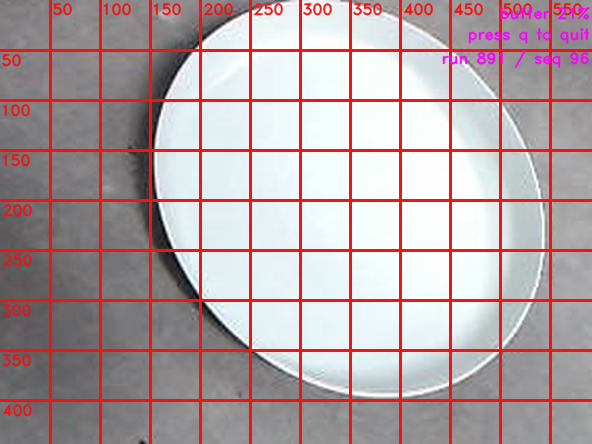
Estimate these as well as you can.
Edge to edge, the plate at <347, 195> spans 18.7 cm.
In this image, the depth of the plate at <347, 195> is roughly 42.3 cm.
